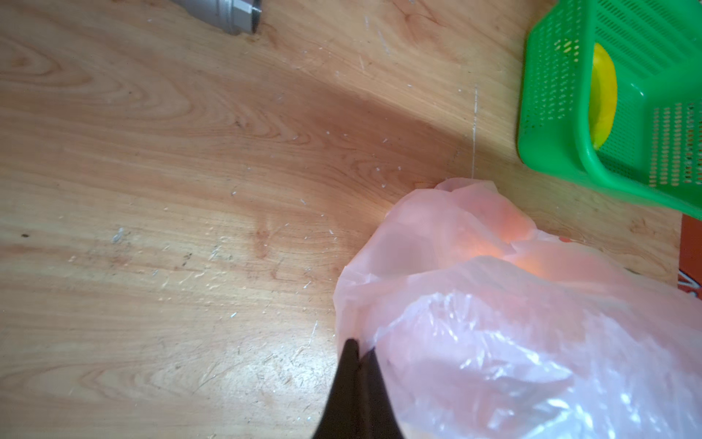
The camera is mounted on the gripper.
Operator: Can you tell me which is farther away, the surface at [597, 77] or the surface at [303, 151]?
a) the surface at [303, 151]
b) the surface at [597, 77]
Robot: b
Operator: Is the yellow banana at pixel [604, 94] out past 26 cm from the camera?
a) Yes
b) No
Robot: a
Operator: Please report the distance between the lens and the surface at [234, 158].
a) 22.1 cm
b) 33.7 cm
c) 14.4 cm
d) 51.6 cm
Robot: a
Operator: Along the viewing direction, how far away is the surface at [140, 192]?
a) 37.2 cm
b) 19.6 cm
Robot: b
